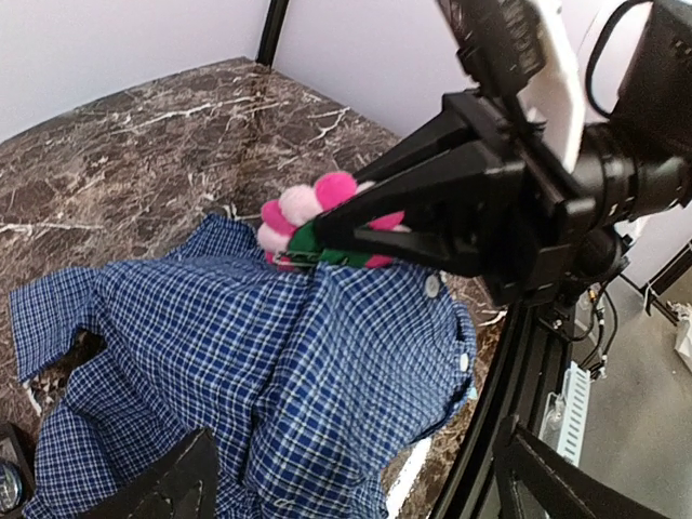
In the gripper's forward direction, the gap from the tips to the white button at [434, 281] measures 12 cm.
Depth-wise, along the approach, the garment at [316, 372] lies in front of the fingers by 6 cm.
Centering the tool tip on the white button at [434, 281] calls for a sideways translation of 5 cm to the right.
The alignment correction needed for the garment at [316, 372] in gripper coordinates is 1 cm to the left and 2 cm down.
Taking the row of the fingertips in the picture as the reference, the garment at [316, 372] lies above it.
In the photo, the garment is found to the left of the gripper.
